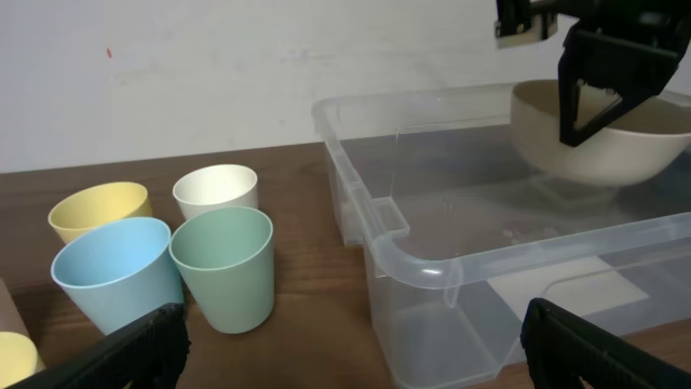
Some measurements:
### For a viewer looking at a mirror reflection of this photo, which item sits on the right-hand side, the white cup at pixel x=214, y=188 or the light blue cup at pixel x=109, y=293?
The light blue cup

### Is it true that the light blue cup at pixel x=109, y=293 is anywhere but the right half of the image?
Yes

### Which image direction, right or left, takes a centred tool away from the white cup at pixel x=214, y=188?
Right

